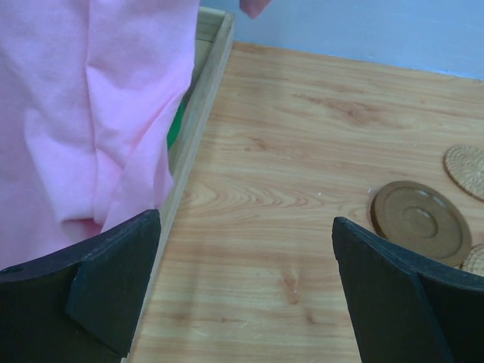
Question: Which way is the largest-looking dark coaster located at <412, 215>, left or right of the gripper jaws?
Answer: Right.

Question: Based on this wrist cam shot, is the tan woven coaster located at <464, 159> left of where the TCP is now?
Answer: Nope.

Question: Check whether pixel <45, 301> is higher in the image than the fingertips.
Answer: Nope.

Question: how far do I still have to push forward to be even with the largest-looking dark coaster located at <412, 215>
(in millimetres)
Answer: 111 millimetres.

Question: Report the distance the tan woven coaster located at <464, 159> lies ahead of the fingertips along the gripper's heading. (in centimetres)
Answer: 21.4 centimetres.

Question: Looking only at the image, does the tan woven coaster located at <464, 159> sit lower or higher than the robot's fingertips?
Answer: Higher.

